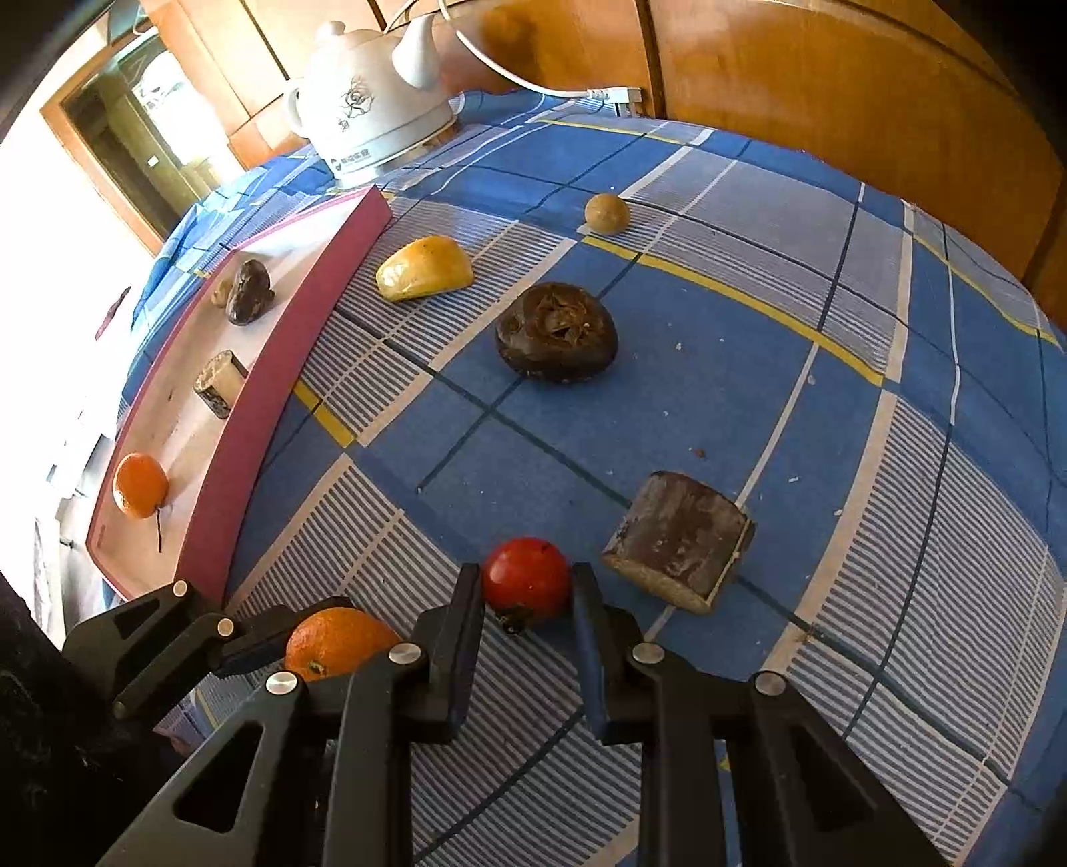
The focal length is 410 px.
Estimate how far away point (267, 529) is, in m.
0.157
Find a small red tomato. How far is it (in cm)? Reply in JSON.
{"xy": [527, 579], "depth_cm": 10.7}
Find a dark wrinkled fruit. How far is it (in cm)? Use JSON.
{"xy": [555, 341], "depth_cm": 14.0}
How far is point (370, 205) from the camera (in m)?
0.221
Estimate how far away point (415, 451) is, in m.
0.157
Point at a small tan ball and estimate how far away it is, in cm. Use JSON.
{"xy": [605, 212], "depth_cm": 17.6}
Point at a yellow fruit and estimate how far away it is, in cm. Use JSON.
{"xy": [424, 269], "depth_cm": 17.5}
